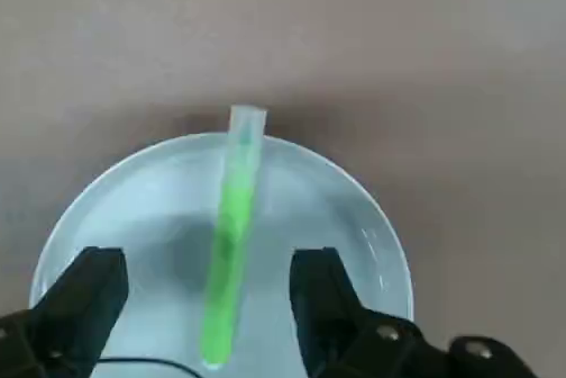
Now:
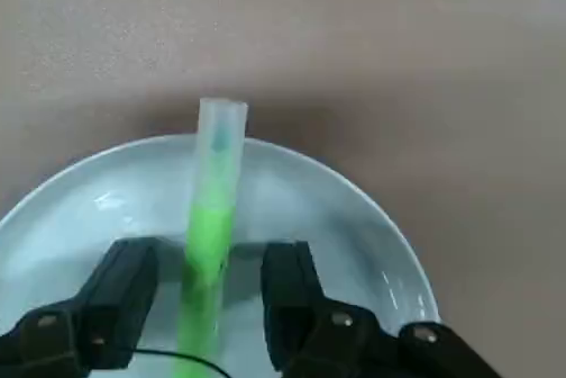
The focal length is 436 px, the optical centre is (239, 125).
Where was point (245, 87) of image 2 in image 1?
[262, 94]
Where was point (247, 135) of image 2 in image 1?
[265, 134]
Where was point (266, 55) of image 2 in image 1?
[279, 68]
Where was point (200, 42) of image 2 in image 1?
[225, 58]
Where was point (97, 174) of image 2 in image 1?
[145, 165]
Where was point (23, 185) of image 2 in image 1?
[82, 174]
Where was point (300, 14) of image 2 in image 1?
[305, 35]
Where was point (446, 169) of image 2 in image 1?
[424, 159]
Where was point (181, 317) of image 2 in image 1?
[213, 278]
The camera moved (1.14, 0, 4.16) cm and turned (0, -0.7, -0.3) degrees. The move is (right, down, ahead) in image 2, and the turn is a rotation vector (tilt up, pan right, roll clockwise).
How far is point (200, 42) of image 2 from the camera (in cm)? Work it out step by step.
In image 1: (225, 58)
Lens distortion: small
Corrected for the turn = (225, 58) rotated by (0, 0.7, 0.3) degrees = (231, 58)
Shift in x = 231 - 200 = 31 px
Pixels from centre = 231 - 239 = -8 px
Depth = (focal length * move right - pixels from centre * move ahead) / shift = (436 * 1.14 - (-8) * 4.16) / 31 = (497.04 - (-33.28)) / 31 = 530.32 / 31 = 17.1 cm
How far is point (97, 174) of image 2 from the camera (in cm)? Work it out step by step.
In image 1: (145, 165)
Lens distortion: small
Corrected for the turn = (145, 165) rotated by (0, 0.7, 0.3) degrees = (150, 164)
Shift in x = 150 - 97 = 53 px
Pixels from centre = 150 - 239 = -89 px
Depth = (focal length * move right - pixels from centre * move ahead) / shift = (436 * 1.14 - (-89) * 4.16) / 53 = (497.04 - (-370.24)) / 53 = 867.28 / 53 = 16.4 cm
